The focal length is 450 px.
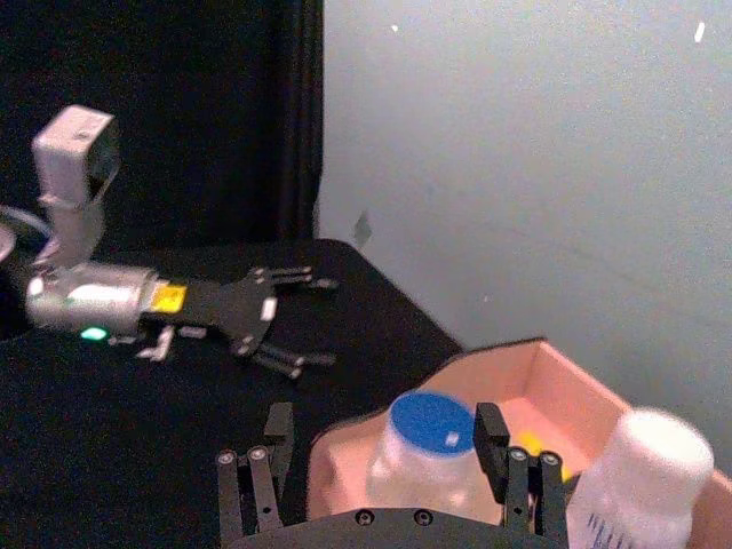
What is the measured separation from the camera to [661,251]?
347mm

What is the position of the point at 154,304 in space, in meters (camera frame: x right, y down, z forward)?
(-0.159, 0.023, 0.343)

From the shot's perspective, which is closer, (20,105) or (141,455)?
(141,455)

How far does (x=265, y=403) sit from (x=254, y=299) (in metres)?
0.143

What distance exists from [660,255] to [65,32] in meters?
0.865

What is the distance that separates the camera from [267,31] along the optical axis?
837 millimetres

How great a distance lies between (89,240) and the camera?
301 millimetres

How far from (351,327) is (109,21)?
63.3 cm

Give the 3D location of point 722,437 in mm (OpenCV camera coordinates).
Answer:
(261, 118, 325)

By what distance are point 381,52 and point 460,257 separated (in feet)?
1.155

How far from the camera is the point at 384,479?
0.817 ft

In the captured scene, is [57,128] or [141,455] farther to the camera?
[141,455]

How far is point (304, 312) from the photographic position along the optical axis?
24.66 inches

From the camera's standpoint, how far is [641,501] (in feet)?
0.594

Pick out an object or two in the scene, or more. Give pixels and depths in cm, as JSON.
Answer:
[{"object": "box", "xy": [355, 467], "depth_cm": 29.0}, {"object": "jar", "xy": [429, 447], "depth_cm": 23.0}]

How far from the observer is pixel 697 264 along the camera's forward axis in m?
0.326

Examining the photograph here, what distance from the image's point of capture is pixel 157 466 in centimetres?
37.3

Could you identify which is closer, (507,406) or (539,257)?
(507,406)
